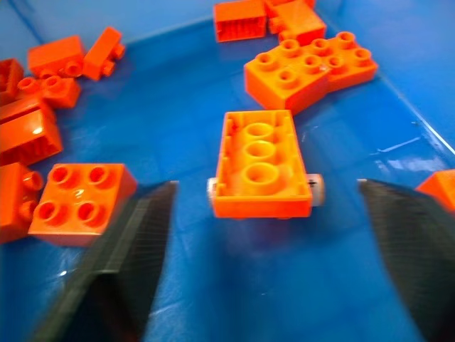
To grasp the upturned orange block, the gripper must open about 0.03 metres.
